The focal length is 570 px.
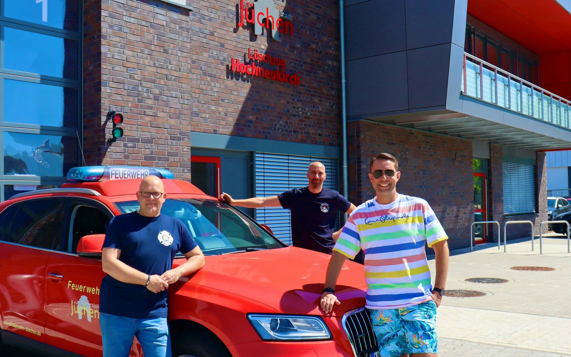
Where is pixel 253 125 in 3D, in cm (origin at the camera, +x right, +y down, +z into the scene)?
(-66, -107, 1148)

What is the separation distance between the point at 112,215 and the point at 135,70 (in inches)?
205

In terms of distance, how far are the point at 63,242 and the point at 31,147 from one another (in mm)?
4235

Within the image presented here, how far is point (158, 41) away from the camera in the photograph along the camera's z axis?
9.31 metres

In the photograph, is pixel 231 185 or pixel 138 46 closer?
pixel 138 46

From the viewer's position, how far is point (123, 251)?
3662 mm

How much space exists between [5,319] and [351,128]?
390 inches

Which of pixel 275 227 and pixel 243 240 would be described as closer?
pixel 243 240

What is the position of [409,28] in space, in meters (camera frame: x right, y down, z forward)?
(2.70, -3.27, 12.57)

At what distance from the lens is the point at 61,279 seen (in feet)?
14.2

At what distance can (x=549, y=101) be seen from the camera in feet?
59.8

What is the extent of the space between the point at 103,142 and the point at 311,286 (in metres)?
5.57

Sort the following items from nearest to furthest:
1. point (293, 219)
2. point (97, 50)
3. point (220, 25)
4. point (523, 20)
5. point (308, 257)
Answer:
1. point (308, 257)
2. point (293, 219)
3. point (97, 50)
4. point (220, 25)
5. point (523, 20)

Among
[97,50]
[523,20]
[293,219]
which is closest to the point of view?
[293,219]

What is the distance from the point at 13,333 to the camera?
482 centimetres

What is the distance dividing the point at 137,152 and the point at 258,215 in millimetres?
3386

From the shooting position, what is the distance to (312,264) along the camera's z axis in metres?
4.34

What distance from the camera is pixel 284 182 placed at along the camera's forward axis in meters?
12.2

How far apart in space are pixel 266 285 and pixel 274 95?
8763 mm

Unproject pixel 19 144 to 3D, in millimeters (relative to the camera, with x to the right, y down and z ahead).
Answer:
(-3844, -499, 8086)

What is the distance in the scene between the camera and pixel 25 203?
17.0ft

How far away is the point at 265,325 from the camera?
3.34 metres

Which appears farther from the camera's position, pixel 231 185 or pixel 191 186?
pixel 231 185
